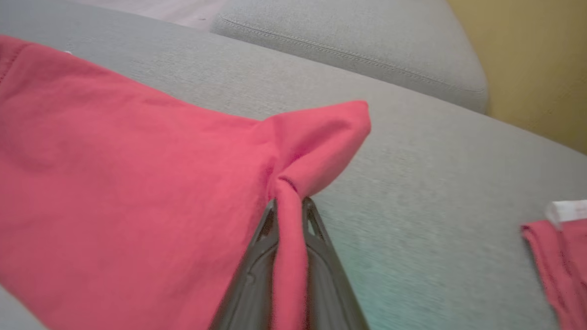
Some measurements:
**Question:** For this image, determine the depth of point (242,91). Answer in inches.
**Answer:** 9.3 in.

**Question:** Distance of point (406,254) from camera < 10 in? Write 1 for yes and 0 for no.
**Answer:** 1

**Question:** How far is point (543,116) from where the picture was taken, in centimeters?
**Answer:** 38.3 cm.

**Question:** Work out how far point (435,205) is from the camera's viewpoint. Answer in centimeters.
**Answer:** 18.9 cm.

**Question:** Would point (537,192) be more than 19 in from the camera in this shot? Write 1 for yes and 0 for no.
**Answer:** 0

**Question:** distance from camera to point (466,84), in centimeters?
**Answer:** 47.5 cm.

